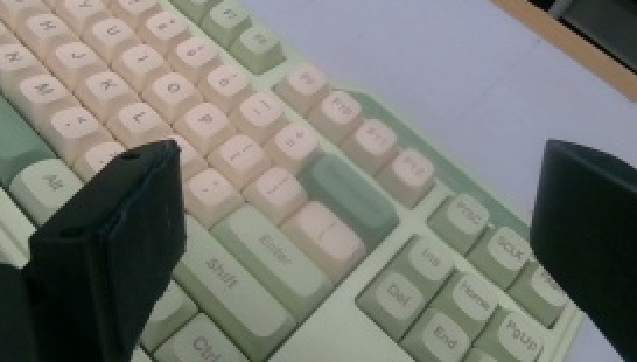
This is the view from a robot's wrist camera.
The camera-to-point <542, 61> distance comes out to 14 inches.
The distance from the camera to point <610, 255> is 3 inches.
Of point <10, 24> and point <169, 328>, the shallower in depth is point <169, 328>.
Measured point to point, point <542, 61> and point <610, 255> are 13 inches apart.
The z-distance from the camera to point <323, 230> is 7 inches.
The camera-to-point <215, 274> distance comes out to 6 inches.
